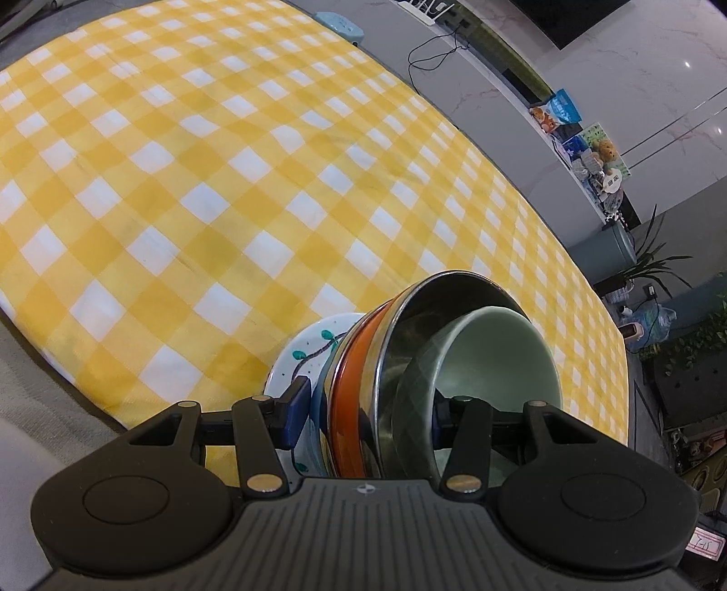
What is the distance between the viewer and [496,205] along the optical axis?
0.465 m

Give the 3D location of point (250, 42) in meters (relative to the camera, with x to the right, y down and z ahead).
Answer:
(-0.142, -0.327, 0.315)

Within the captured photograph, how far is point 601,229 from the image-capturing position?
1449 mm

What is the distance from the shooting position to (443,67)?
4.042 ft

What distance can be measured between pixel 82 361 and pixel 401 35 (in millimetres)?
1642

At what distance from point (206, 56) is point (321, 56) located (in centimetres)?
17.2

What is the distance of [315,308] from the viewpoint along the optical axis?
244 mm

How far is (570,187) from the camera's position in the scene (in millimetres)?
1395

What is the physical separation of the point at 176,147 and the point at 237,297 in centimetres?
13.8

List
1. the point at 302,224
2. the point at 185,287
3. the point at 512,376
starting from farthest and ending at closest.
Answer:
the point at 302,224 → the point at 185,287 → the point at 512,376

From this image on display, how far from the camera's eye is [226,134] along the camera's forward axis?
252 mm

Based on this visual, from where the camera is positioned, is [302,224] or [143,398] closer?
[143,398]

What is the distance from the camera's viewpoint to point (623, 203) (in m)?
1.489

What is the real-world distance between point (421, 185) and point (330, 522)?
37.5cm

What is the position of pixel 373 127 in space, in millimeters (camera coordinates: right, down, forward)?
(12, -209, 367)

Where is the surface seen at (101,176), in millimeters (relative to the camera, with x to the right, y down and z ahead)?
(-192, -92, 180)

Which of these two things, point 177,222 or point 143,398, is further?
point 177,222

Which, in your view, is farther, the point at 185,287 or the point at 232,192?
the point at 232,192

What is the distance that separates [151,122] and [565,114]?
1.801 m

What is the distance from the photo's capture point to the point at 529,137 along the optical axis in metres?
1.317

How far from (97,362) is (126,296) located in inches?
1.79

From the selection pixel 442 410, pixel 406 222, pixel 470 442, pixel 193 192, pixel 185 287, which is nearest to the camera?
pixel 470 442

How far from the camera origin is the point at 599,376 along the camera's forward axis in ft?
1.635
